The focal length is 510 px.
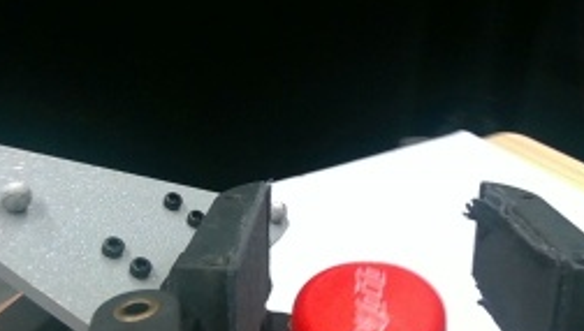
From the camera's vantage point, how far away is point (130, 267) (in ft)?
0.341

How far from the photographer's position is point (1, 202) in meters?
0.100

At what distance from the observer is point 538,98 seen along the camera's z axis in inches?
59.51

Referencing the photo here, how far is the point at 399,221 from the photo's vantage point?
473 mm

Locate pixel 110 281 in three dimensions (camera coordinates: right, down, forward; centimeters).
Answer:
(-3.6, 2.3, 10.1)

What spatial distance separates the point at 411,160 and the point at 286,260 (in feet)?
0.744

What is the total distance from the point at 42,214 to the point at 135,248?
0.019 m

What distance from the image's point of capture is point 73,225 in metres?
0.104

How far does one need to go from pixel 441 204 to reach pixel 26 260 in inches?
17.62

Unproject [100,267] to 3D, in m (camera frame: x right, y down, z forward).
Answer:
(-0.037, 0.020, 0.101)

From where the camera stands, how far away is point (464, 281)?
0.394 m

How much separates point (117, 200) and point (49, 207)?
0.044 ft

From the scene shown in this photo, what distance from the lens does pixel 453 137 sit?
2.072 feet

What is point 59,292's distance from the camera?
0.310 feet

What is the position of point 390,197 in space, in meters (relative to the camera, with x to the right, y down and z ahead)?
(0.101, 0.033, 0.509)

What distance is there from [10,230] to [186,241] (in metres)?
0.035

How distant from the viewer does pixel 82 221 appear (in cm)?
10.6
